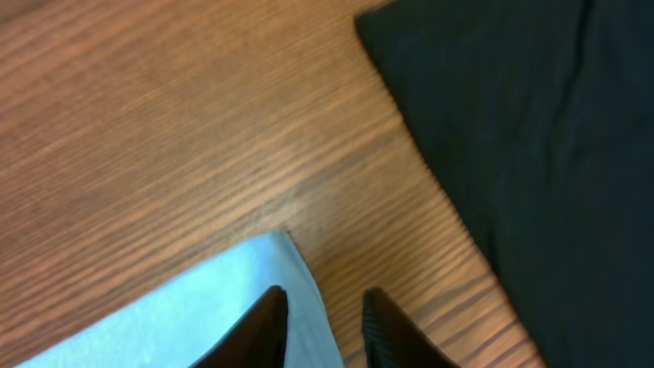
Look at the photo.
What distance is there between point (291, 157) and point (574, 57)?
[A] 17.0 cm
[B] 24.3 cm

[A] 17.0 cm

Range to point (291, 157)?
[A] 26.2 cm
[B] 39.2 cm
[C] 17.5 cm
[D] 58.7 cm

[C] 17.5 cm

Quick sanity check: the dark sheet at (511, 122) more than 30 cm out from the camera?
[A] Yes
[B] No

[B] No

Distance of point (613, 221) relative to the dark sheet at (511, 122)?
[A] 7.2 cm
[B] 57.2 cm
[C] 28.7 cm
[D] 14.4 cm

[A] 7.2 cm

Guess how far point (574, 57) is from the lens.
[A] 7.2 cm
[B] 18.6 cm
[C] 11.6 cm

[B] 18.6 cm

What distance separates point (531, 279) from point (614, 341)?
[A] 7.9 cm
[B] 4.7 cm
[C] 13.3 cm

[B] 4.7 cm

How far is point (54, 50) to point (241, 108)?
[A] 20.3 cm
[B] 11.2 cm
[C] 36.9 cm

[B] 11.2 cm

